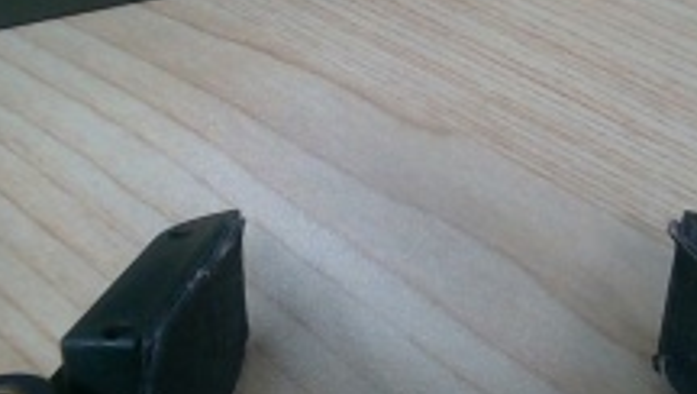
* **the surface at 517,289 camera range:** 10.8 cm
* **direct distance the surface at 517,289–the surface at 195,53:** 7.7 cm
* **measured depth of the surface at 508,53:** 13.5 cm
* **the surface at 214,56 vs the surface at 588,276 farther:** the surface at 214,56
